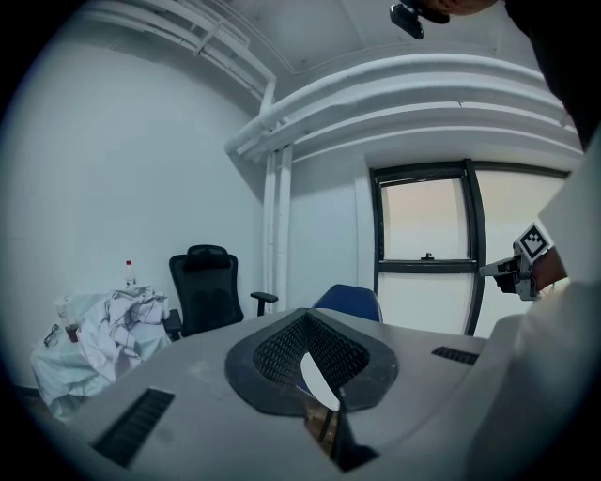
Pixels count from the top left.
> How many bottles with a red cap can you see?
Just one
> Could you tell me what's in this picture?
A fisheye view of a white-walled room shows a grey surface with a dark mesh-lined piece in front, a black office chair, a blue chair, a cloth-covered pile on the left, white pipes overhead and a black-framed window.
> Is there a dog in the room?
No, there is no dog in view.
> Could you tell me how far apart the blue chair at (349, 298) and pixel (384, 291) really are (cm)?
55.2 centimeters
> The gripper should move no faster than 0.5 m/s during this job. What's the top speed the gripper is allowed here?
The gripper may move at up to 0.5 m/s.
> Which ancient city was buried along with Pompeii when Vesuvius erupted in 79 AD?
Herculaneum
